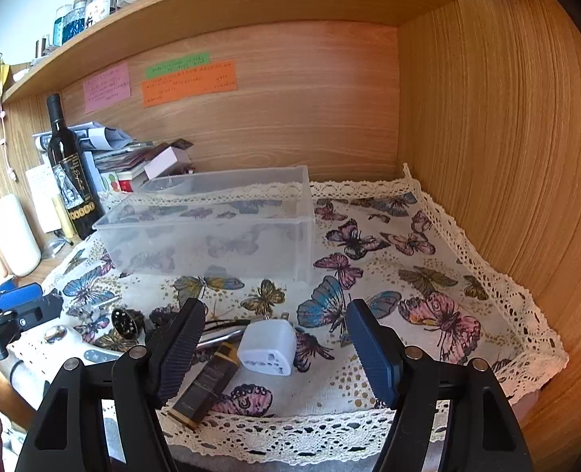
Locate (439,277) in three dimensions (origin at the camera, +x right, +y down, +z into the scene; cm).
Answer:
(16.6, 4.4, 23.5)

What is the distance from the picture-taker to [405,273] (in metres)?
0.232

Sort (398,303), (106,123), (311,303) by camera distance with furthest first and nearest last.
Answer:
(106,123), (311,303), (398,303)

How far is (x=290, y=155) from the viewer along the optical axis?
18.55 inches

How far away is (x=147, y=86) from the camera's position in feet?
1.234

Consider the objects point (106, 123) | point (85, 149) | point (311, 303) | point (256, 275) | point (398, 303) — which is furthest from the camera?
point (106, 123)

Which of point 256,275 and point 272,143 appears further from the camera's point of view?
point 272,143

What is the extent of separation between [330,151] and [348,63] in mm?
185

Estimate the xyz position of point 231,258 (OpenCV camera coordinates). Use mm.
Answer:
(-59, 22, 241)

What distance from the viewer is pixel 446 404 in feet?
0.399

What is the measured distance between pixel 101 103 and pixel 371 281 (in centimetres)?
63.5

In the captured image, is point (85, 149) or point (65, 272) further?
point (85, 149)

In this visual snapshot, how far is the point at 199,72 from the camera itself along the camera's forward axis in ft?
1.225

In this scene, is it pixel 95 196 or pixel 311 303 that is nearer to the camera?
pixel 311 303

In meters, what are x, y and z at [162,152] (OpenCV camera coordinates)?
(-0.233, -0.156, 0.394)

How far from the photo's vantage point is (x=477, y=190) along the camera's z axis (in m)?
0.223

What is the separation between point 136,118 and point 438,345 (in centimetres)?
62.1

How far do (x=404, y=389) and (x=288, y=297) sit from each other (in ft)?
0.604

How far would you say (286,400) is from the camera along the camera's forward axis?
14.4 centimetres

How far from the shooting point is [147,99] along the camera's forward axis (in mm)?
392

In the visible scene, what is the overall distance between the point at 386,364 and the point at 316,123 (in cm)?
45.2

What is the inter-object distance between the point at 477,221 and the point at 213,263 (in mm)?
303

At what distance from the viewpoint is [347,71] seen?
1.236ft
